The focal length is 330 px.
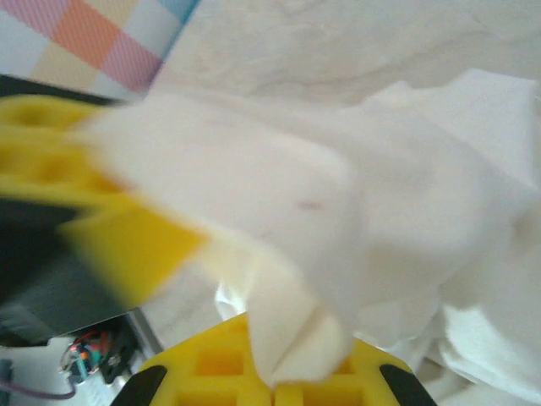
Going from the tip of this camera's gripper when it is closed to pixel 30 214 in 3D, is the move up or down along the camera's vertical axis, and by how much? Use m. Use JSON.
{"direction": "up", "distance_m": 0.033}

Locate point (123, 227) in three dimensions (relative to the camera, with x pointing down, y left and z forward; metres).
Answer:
(0.005, 0.030, 0.071)

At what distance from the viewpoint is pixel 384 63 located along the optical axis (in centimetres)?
32.5

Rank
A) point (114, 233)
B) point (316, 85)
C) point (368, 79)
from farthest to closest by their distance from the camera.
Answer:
point (316, 85)
point (368, 79)
point (114, 233)

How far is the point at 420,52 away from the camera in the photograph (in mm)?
304

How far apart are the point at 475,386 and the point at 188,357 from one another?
0.203 meters

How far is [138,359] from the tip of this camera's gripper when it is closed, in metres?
0.384

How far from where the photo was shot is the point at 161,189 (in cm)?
7.8

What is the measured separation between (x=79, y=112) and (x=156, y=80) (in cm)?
59.6

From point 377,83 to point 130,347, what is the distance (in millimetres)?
419

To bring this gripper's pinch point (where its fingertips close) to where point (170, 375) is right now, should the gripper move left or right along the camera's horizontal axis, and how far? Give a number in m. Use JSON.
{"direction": "left", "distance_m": 0.019}

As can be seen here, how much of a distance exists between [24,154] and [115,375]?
0.432 metres

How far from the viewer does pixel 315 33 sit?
39.8 centimetres

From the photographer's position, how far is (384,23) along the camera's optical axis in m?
0.340

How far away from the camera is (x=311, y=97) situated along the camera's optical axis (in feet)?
1.212

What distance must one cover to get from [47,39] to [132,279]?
65.2cm

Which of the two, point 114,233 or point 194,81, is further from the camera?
point 194,81

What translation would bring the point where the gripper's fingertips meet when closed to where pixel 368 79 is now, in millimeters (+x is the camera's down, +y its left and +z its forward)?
(-159, -101, 237)

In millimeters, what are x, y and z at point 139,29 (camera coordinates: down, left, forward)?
(-336, 245, 633)

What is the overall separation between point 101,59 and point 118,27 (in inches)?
2.67

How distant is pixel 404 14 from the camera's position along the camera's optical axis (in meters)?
0.329

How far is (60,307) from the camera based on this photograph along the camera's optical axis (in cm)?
8.1

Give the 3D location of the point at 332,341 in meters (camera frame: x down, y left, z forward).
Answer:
(0.027, -0.013, 0.065)

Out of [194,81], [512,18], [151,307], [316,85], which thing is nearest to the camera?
[512,18]

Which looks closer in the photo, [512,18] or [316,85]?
[512,18]

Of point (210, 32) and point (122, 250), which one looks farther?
point (210, 32)

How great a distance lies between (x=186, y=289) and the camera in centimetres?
39.3
